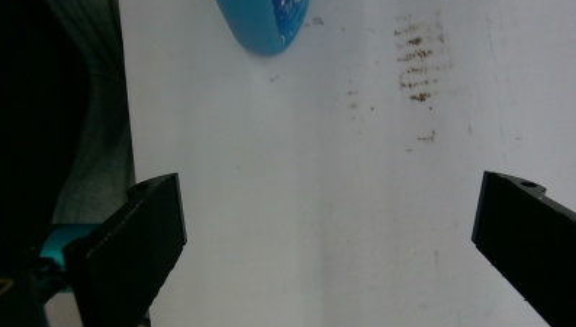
Input: How far off is the point at 509,324 from whoever took this picture?
Output: about 24.3 cm
Input: How much is the distance from the point at 312,218 to the point at 375,224?
Output: about 5.0 cm
Input: What's the camera depth reading for the point at 289,244?
Output: about 25.2 cm
Input: The point at 356,157: less than 59 cm from camera?
Output: yes
